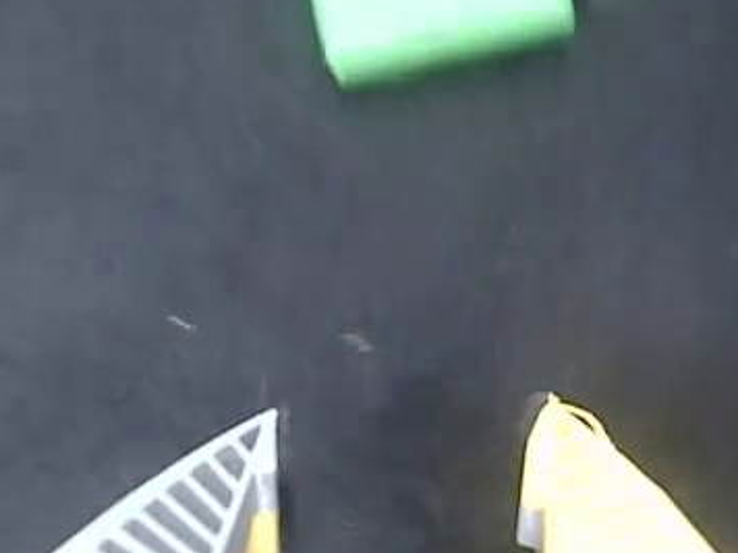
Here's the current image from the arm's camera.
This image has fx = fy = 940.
Say the depth of the point at <183, 332>.
[A] 603 millimetres [B] 148 millimetres [C] 73 millimetres [D] 298 millimetres
[B]
distance from camera to the point at <266, 79>?
[A] 218 millimetres [B] 143 millimetres
[B]
Let me know the depth of the point at <712, 458>.
[A] 149 millimetres [B] 105 millimetres [C] 74 millimetres
[A]
How distant is the point at <309, 522> from the point at <691, 131>?
[A] 19 millimetres [B] 9 millimetres [C] 40 millimetres [D] 85 millimetres
[D]
Depth reading at the point at <146, 288>?
[A] 67 millimetres [B] 147 millimetres [C] 320 millimetres [D] 31 millimetres
[B]
Check whether the distance from the camera to the point at <148, 334> exceeds 60 millimetres.
[A] No [B] Yes
[B]
